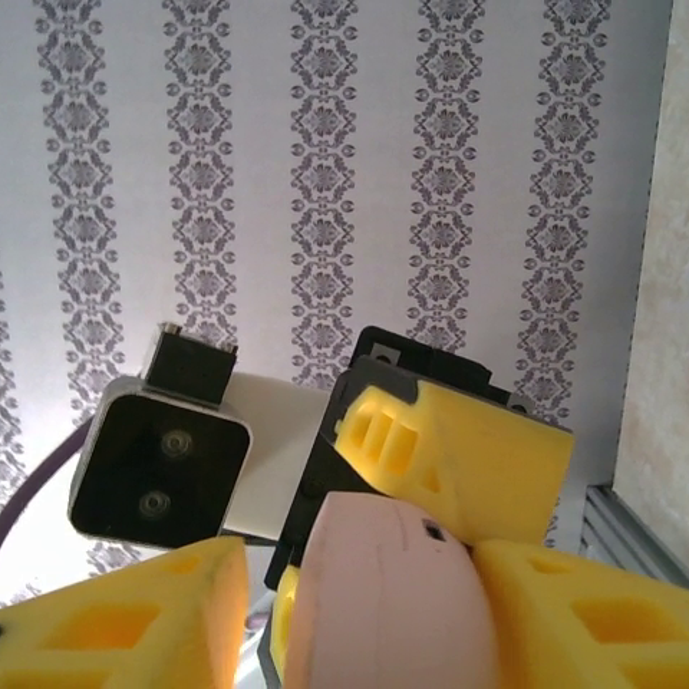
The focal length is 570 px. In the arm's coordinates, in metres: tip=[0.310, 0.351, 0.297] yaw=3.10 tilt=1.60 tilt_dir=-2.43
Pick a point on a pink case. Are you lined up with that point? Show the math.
Pink case: pixel (389, 610)
Going straight down, the gripper lands at: (463, 566)
Offset right in the picture ≈ -0.006 m
Offset up in the picture ≈ -0.024 m
Picture right, in the arm's axes = (cos(yaw), sin(yaw)) = (cos(3.10), sin(3.10)) = (-0.999, 0.042)
Picture up, in the arm's axes = (-sin(yaw), cos(yaw)) = (-0.042, -0.999)
Move = offset right × picture right + offset up × picture up = -0.006 × (-0.999, 0.042) + (-0.024) × (-0.042, -0.999) = (0.007, 0.024) m
New position = tip + move = (0.310, 0.351) + (0.007, 0.024) = (0.317, 0.375) m
Distance to move = √(0.007² + 0.024²) = 0.025 m
Lined up (within 0.02 m)? 0.025 ≥ 0.02, so no
